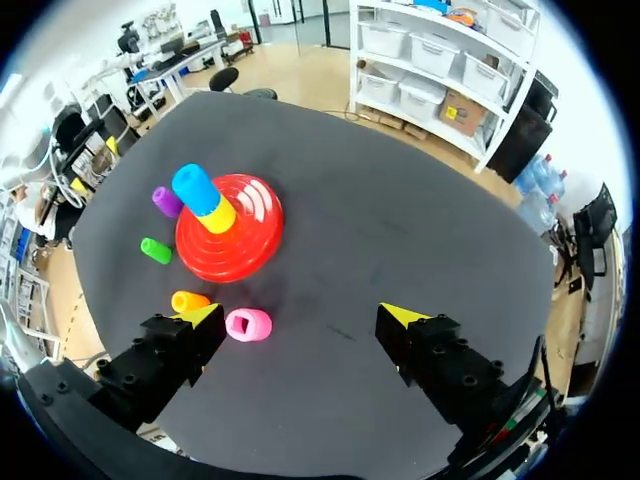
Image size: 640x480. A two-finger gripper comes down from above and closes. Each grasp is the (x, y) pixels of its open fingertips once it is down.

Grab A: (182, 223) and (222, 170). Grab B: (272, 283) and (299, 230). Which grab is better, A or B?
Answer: A

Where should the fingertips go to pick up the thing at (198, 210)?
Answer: [[179, 211], [217, 174]]

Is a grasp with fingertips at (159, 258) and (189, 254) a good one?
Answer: No

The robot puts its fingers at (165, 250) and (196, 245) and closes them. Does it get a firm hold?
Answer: No

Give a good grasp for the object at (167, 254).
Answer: [[152, 264], [164, 238]]

